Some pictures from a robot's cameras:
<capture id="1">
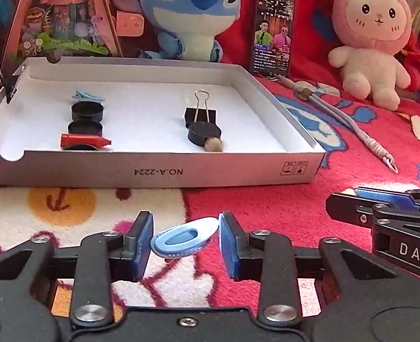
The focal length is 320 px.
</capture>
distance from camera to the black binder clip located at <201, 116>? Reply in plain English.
Its depth is about 0.345 m.
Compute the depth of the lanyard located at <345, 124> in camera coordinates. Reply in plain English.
Depth: 0.427 m.
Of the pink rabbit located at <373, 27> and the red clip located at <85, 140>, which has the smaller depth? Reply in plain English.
The red clip sits closer.
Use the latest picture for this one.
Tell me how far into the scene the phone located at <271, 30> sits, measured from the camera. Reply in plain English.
The depth is 0.532 m.
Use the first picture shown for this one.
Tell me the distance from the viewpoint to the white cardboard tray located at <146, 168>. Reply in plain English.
Maybe 0.235 m.
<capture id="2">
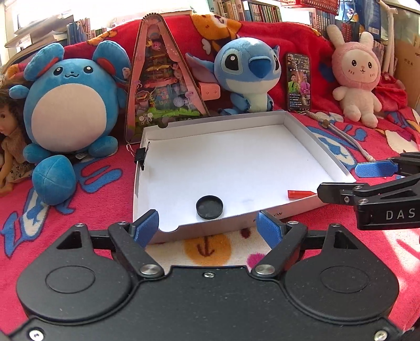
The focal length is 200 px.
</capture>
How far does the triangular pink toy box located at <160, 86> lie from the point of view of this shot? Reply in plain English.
Close to 0.338 m.
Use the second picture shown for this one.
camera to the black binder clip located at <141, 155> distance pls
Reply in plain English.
The camera is 0.278 m from the black binder clip located at <141, 155>.
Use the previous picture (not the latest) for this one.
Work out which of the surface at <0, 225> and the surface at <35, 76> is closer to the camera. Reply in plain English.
I'd say the surface at <0, 225>.
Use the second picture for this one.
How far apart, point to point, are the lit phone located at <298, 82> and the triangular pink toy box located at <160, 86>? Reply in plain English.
Straight line: 0.361 m.
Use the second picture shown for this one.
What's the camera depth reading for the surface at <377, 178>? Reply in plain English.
About 0.268 m from the camera.
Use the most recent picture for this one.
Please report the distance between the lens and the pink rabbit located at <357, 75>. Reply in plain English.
It's roughly 0.387 m from the lens.
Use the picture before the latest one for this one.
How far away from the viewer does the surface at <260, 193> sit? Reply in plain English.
Around 0.274 m.
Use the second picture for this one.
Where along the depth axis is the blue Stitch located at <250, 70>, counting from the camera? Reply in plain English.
Maybe 0.329 m.
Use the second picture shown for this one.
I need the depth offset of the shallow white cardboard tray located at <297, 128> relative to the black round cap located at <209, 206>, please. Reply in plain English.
Depth difference is 0.121 m.
